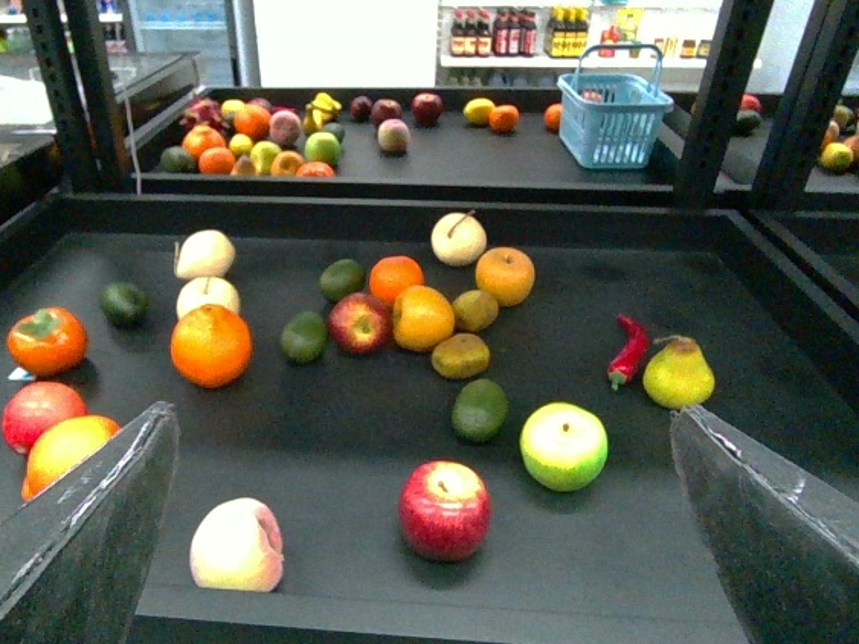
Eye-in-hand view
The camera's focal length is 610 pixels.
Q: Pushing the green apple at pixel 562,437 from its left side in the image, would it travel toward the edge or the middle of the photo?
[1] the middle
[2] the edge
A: [2] the edge
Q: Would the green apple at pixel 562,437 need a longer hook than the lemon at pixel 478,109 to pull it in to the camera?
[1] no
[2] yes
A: [1] no
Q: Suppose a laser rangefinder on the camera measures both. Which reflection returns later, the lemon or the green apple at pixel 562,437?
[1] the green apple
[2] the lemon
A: [2] the lemon
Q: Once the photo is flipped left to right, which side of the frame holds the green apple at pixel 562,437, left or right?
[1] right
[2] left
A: [2] left
